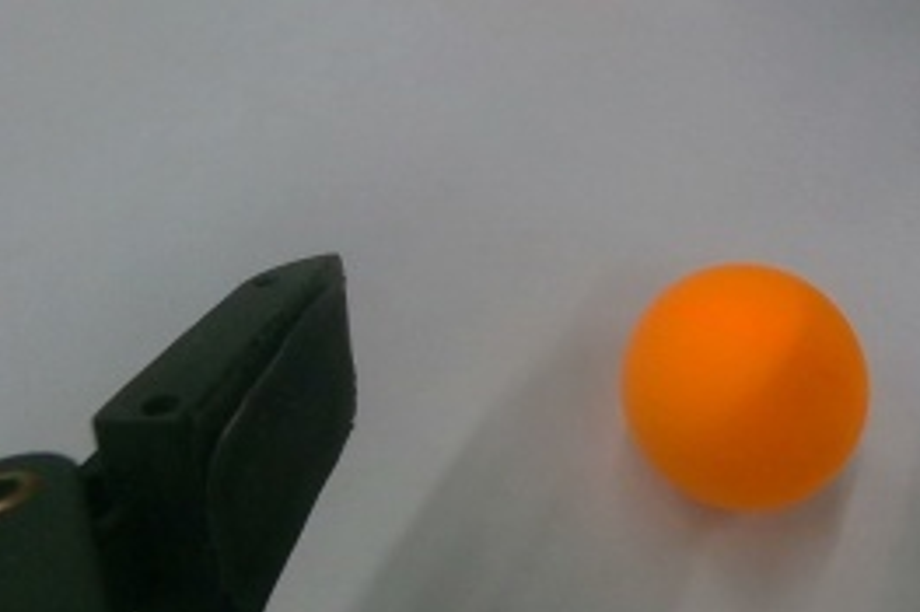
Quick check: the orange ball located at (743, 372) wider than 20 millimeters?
Yes
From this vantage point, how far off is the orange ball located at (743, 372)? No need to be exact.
112 millimeters
